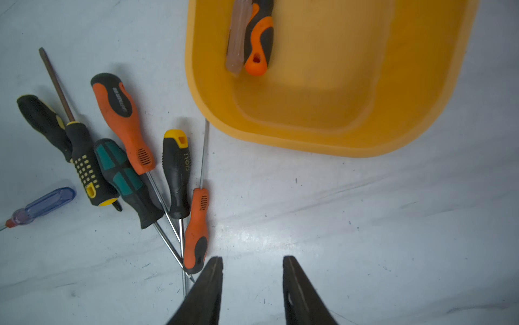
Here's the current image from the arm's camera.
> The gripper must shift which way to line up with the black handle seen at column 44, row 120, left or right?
left
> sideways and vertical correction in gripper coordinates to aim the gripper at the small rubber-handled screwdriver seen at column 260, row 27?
right 0.2 inches and up 4.5 inches
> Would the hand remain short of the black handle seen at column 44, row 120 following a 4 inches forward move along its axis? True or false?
true
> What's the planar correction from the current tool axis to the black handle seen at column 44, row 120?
left 9.2 inches and up 1.5 inches
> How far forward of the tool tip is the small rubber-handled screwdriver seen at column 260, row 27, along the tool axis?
4.7 inches
